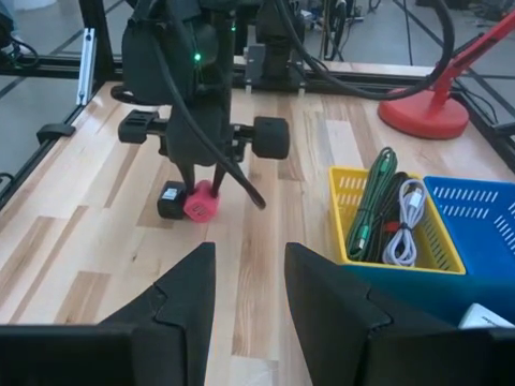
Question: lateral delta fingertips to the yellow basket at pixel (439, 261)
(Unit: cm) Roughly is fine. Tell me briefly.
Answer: It's 21 cm to the right.

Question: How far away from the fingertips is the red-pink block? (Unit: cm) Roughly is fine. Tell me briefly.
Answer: Around 32 cm, I'd say.

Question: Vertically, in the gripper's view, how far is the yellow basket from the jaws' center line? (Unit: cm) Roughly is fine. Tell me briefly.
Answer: Around 13 cm down, I think.

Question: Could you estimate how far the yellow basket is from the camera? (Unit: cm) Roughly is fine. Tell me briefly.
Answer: Estimated at 35 cm.

